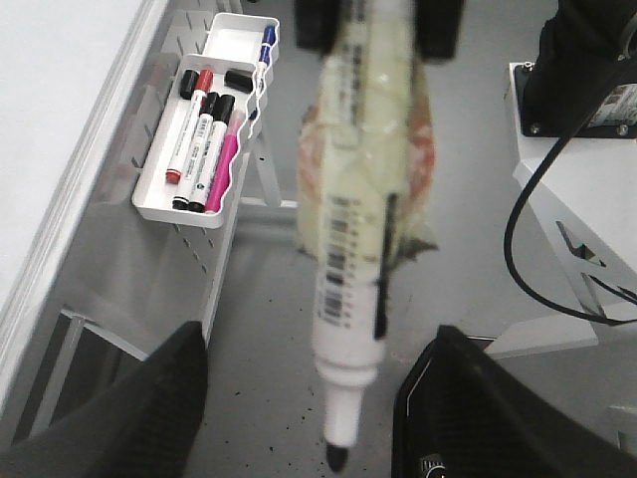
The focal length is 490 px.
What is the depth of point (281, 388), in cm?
101.7
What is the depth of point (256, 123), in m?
0.556
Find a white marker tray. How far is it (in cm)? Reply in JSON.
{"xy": [233, 44], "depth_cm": 62.8}
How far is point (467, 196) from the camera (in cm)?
123.0
